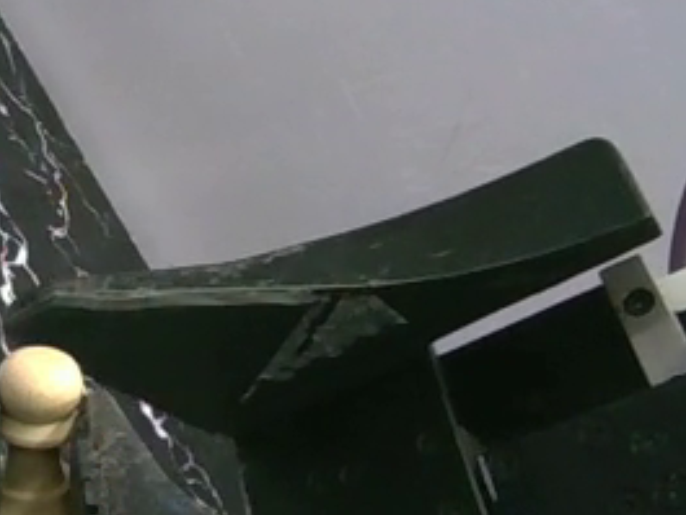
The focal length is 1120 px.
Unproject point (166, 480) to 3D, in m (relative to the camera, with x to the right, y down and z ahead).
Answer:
(-0.017, 0.021, 0.106)

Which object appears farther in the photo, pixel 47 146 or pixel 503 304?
pixel 47 146

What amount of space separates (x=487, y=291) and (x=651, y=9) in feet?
1.44

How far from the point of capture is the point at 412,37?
2.158 ft

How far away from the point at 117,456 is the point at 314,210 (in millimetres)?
594

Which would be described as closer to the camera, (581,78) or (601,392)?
(601,392)

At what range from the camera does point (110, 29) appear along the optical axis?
0.69 meters

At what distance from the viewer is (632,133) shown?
2.132 ft

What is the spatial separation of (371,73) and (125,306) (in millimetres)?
487

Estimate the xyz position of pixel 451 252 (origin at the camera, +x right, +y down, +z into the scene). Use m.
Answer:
(0.019, -0.001, 0.227)

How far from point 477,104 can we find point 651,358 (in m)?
0.44

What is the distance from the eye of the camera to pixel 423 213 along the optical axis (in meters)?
0.23

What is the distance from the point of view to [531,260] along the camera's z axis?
226mm

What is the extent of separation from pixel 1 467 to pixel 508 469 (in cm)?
12.1

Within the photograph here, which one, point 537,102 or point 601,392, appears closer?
point 601,392

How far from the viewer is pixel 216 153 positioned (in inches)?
27.76

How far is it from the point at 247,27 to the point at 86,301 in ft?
1.65

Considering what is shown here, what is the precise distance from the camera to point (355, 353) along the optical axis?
234mm

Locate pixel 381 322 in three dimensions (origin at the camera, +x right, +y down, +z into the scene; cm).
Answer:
(0.6, 1.3, 22.8)

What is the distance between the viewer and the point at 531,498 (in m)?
0.23

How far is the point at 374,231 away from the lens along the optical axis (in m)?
0.23
